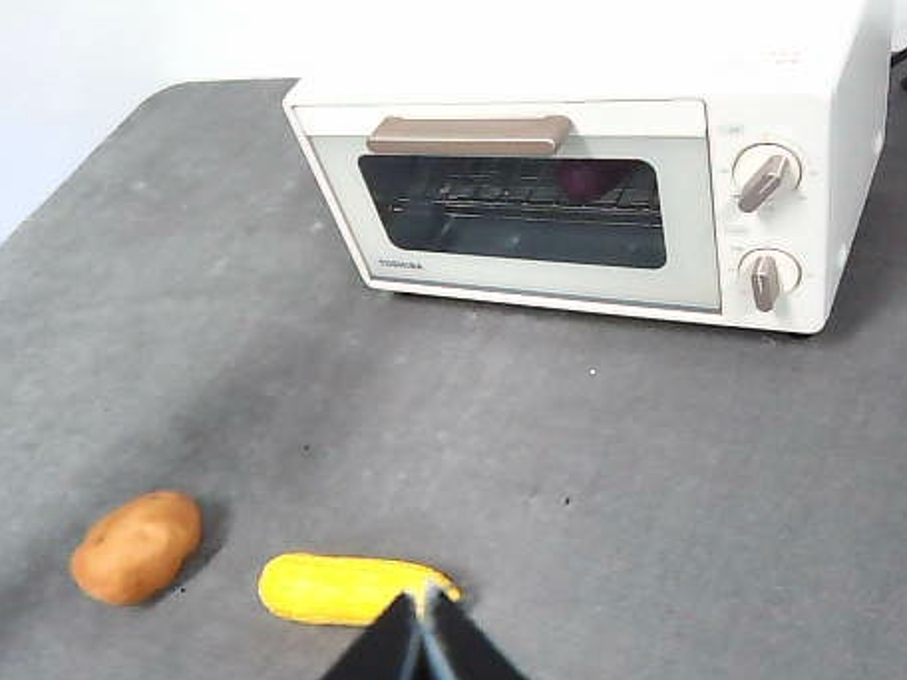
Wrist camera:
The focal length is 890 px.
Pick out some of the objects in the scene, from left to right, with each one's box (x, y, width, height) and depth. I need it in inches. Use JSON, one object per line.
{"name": "brown potato", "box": [70, 491, 131, 115], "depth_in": 23.9}
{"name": "yellow corn cob", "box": [259, 553, 202, 73], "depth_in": 22.0}
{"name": "dark red onion", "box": [555, 159, 72, 44], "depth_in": 22.6}

